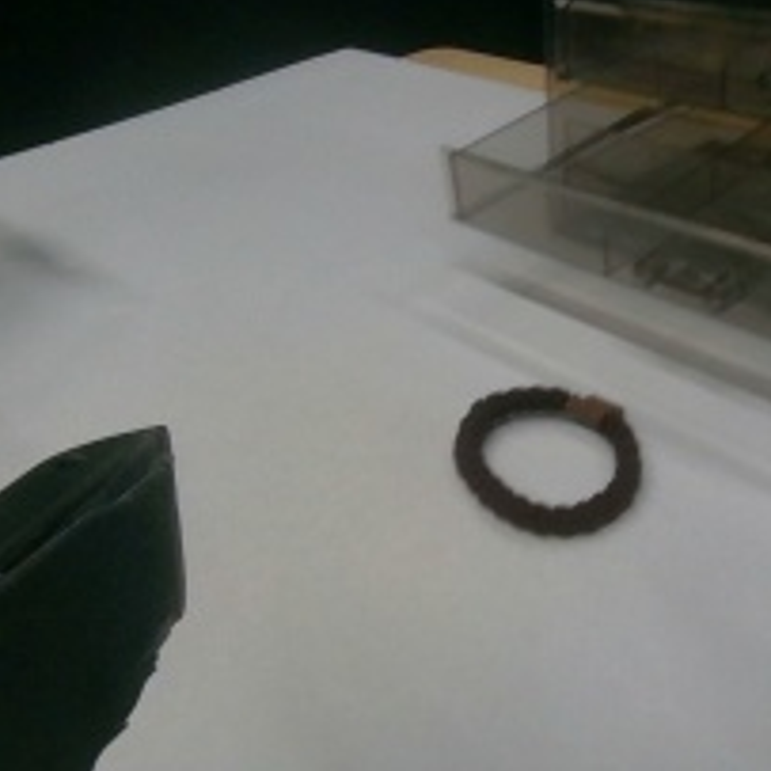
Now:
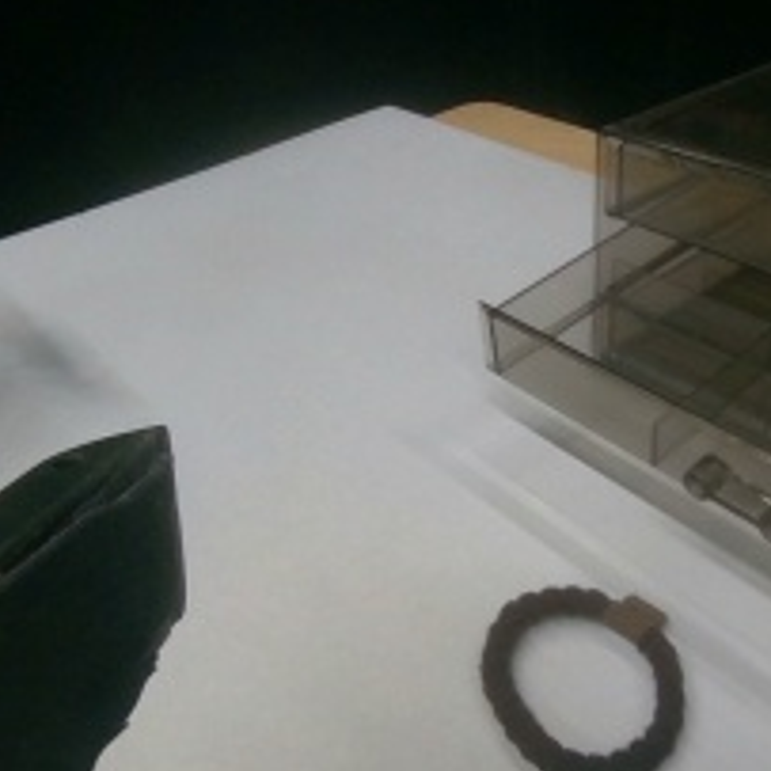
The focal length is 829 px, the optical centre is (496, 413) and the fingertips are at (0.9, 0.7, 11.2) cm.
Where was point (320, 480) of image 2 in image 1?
[299, 333]
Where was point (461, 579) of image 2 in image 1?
[433, 394]
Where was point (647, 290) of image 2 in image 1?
[604, 154]
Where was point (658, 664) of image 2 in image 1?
[616, 439]
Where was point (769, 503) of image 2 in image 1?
[710, 279]
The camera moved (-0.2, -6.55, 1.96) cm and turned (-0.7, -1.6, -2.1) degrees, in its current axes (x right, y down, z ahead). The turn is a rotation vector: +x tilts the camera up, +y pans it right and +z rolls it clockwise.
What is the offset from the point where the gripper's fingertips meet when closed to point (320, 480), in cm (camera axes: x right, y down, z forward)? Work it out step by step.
In image 1: (299, 333)
Lens distortion: small
Without the rotation = (299, 333) rotated by (0.7, 1.6, 2.1) degrees = (326, 317)
Shift in y = 317 - 480 = -163 px
Pixels from centre = 317 - 413 = -96 px
Depth = (focal length * move down - pixels from centre * move ahead) / shift = (829 * (-6.55) - (-96) * 1.96) / (-163) = (-5429.95 - (-188.16)) / (-163) = -5241.79 / (-163) = 32.2 cm
Right of the camera = (x - centre x) * depth / focal length = (320 - 496) * 32.2 / 829 = -6.8 cm
Down from the camera = (y - centre y) * depth / focal length = (480 - 413) * 32.2 / 829 = 2.6 cm
From the fingertips = (right, down, depth) - fingertips = (-6.8, 2.6, 32.2) - (0.9, 0.7, 11.2) = (-7.7, 1.9, 21.0) cm
Is that point where the fingertips would close? no
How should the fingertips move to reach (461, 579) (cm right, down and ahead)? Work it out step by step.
In image 1: (433, 394)
Lens distortion: small
Without the rotation = (433, 394) rotated by (0.7, 1.6, 2.1) degrees = (457, 382)
Shift in y = 382 - 579 = -197 px
Pixels from centre = 382 - 413 = -31 px
Depth = (focal length * move down - pixels from centre * move ahead) / shift = (829 * (-6.55) - (-31) * 1.96) / (-197) = (-5429.95 - (-60.76)) / (-197) = -5369.19 / (-197) = 27.3 cm
Right of the camera = (x - centre x) * depth / focal length = (461 - 496) * 27.3 / 829 = -1.2 cm
Down from the camera = (y - centre y) * depth / focal length = (579 - 413) * 27.3 / 829 = 5.5 cm
From the fingertips = (right, down, depth) - fingertips = (-1.2, 5.5, 27.3) - (0.9, 0.7, 11.2) = (-2.1, 4.8, 16.1) cm
Is that point where the fingertips would close? no
